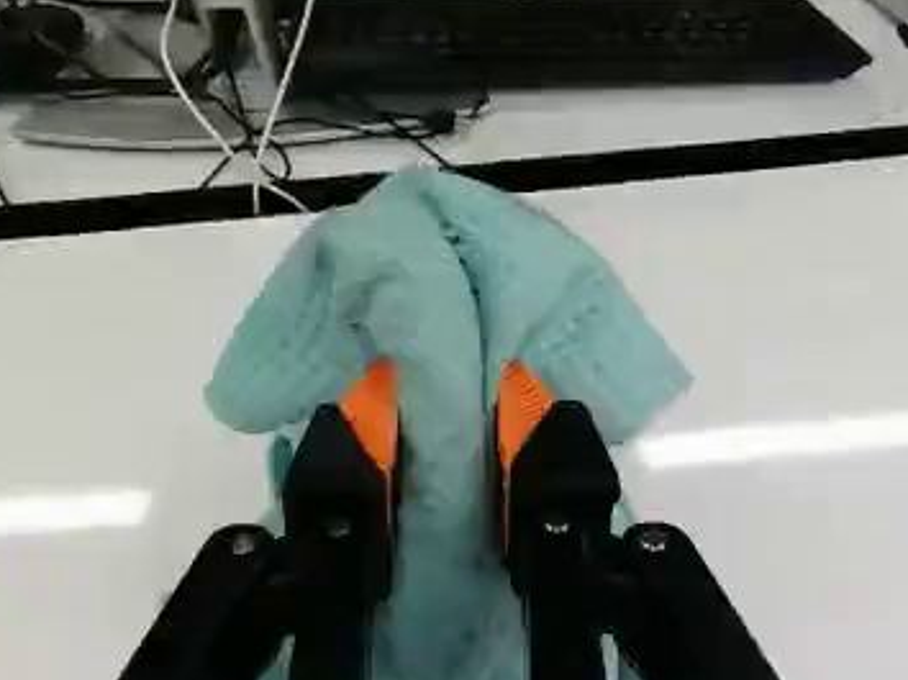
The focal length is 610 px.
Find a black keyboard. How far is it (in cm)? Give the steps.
Position in the image: (398, 39)
Opposite edges: (305, 45), (841, 32)
Size in pixels = √((841 − 305)² + (45 − 32)²) = 536 px
Real size ≈ 41.7 cm
Depth = focal length × real size / size in pixels = 610 × 41.7 / 536 = 47.5 cm
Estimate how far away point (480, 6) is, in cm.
49.4
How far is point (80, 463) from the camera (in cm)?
29.4
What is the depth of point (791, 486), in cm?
29.0
